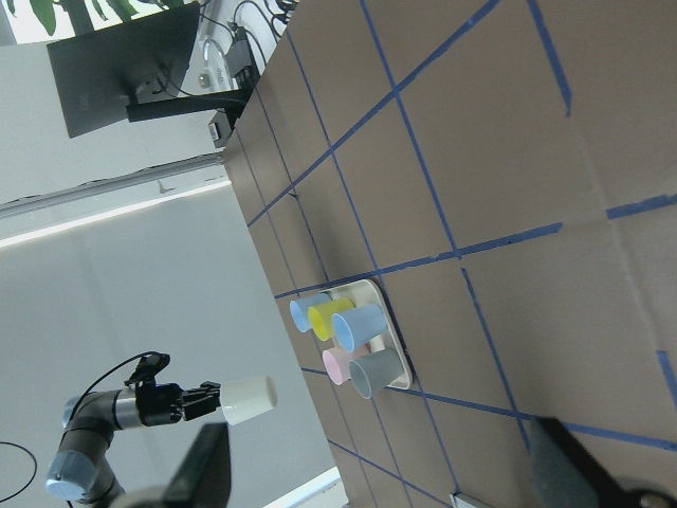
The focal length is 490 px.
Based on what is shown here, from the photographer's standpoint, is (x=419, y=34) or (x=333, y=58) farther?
(x=333, y=58)

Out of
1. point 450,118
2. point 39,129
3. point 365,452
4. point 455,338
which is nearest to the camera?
point 450,118

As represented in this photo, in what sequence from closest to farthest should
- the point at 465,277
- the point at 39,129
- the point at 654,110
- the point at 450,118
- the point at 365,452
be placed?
1. the point at 654,110
2. the point at 450,118
3. the point at 465,277
4. the point at 365,452
5. the point at 39,129

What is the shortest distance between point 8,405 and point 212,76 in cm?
180.2

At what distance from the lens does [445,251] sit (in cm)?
69.8

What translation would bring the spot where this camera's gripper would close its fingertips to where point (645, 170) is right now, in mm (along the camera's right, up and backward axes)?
(249, 129, -259)

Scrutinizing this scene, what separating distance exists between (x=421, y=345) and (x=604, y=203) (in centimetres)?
44.4

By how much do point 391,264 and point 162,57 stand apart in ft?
2.631

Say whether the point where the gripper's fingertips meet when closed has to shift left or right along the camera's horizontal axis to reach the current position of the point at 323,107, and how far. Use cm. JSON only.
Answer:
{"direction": "left", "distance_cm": 4.3}

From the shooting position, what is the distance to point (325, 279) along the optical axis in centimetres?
112.3

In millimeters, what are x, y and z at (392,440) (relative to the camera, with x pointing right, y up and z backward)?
(114, -408, -1076)

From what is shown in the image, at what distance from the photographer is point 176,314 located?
100.05 inches

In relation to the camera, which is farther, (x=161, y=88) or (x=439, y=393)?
(x=161, y=88)

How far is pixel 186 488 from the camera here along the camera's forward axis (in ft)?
0.364

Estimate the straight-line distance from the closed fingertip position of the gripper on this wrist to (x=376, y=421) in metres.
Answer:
1.023

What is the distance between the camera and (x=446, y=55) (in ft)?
1.898

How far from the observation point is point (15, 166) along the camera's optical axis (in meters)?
2.301

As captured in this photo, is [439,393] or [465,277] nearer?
[465,277]

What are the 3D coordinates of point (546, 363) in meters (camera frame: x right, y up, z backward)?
(0.249, -0.133, -0.596)

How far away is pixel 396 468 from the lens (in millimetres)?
1107

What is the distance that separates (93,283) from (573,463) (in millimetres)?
2628

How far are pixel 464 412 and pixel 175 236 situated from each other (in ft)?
6.965

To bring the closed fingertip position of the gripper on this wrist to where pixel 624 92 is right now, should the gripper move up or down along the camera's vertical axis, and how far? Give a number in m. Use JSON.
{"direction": "up", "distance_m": 0.194}

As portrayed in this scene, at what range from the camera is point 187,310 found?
8.411ft

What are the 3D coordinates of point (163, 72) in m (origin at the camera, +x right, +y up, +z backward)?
(-0.451, 0.463, -1.252)

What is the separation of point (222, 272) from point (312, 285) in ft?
5.099

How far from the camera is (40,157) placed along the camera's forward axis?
92.37 inches
